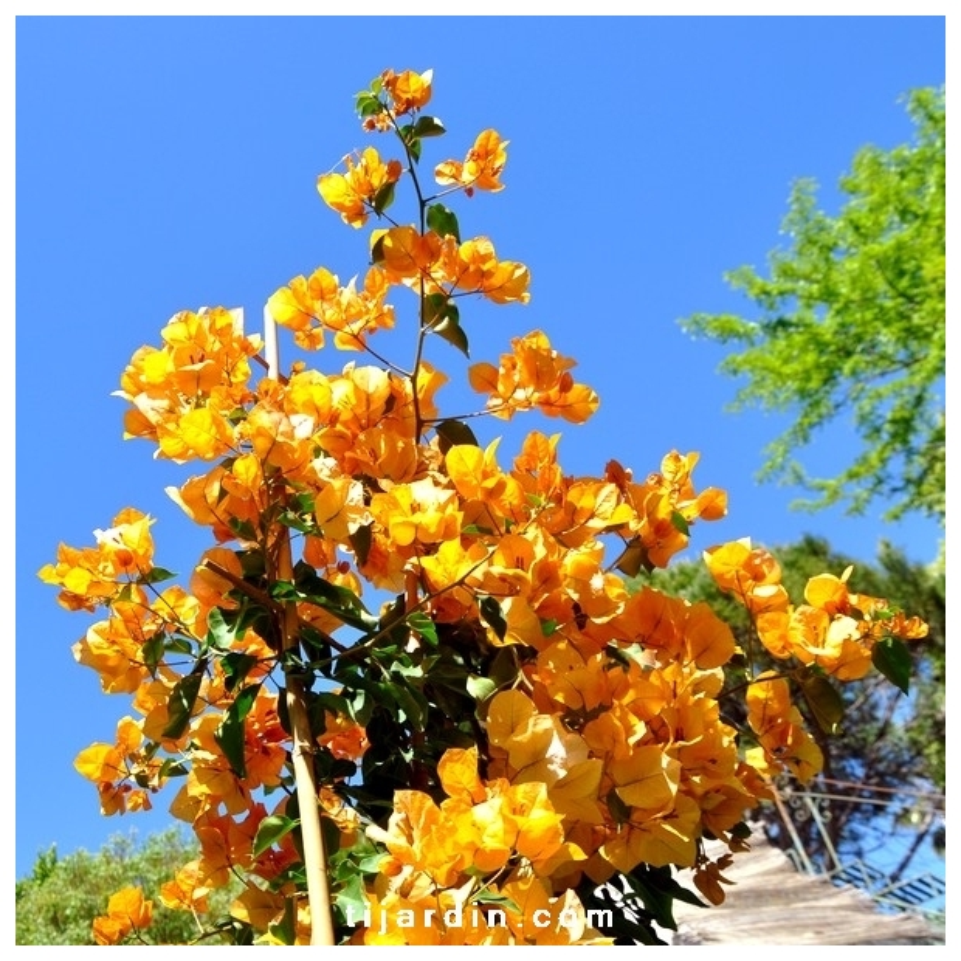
The longest side of the green leaf @ [236, 729] is approximately eight centimetres.
From the lens, the bamboo stake is about one hundred forty-nine centimetres away.
